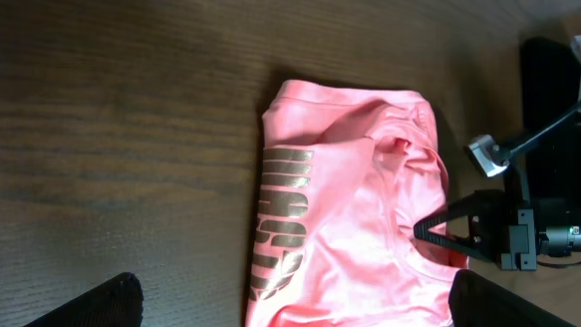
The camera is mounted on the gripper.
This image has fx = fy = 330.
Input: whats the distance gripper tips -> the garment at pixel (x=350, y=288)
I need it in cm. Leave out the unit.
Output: 21.8
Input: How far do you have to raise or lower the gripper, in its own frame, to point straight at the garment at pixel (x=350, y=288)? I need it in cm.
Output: down 15.1
